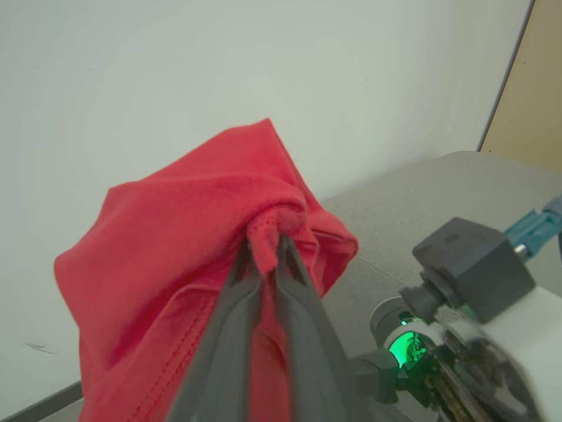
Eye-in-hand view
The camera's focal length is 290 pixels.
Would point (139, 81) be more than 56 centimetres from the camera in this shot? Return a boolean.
False
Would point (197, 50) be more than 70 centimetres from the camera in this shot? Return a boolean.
False
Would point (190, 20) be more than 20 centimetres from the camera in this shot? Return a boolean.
True
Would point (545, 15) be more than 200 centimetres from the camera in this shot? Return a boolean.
False
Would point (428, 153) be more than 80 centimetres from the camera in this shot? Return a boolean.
True
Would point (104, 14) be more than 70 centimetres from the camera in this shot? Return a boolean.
False
